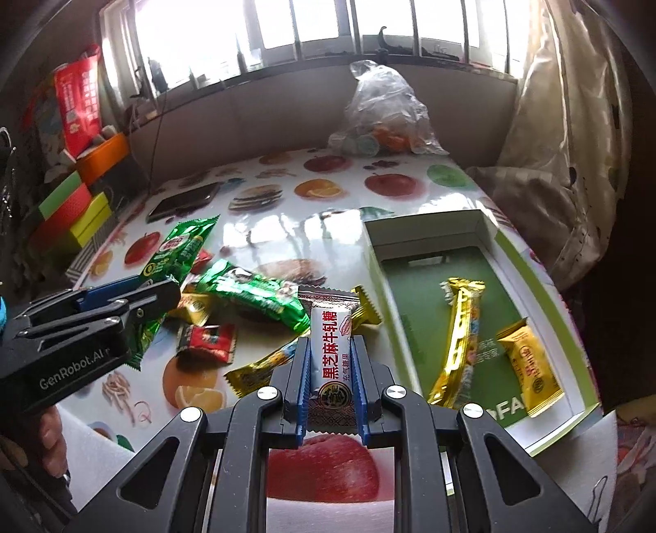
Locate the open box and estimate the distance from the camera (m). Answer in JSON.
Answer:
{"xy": [502, 372], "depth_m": 0.157}

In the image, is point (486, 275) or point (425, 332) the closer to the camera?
point (425, 332)

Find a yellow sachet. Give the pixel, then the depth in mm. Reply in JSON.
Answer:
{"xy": [529, 369], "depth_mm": 135}

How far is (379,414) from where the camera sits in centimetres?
7.0

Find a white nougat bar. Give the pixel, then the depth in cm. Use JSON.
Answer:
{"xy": [330, 340], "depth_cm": 10.9}

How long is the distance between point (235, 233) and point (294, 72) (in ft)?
1.403

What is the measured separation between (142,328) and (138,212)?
20.66 inches

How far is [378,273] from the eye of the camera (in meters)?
0.202

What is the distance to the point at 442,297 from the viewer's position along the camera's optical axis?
0.710 feet

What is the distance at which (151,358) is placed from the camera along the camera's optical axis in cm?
20.8

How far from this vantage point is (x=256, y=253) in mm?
295

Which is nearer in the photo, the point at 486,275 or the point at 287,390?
the point at 287,390

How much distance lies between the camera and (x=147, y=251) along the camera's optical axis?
34.4 cm

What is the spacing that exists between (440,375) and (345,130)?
472 mm

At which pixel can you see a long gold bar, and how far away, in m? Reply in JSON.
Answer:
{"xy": [455, 340], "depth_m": 0.167}

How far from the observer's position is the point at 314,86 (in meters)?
0.458

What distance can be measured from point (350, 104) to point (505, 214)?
1.389 feet

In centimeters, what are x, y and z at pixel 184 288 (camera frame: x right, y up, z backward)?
(-15.8, -1.0, -24.7)

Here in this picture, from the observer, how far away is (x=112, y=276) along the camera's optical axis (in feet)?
1.041

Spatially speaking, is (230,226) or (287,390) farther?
(230,226)

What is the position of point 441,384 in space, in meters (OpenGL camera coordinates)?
(0.078, -0.072, -0.150)
